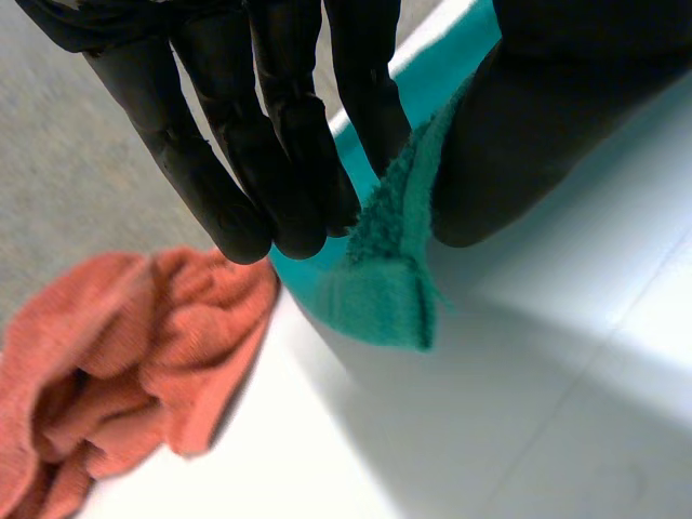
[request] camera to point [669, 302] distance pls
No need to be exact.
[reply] roughly 0.13 m
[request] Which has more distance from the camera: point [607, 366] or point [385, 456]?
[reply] point [385, 456]
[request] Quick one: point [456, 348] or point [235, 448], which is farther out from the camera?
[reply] point [235, 448]
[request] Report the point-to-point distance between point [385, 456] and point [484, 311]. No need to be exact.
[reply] roughly 0.07 m
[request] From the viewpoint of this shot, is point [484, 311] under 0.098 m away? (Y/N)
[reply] N
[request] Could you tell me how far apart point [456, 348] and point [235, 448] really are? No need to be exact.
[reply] roughly 0.14 m
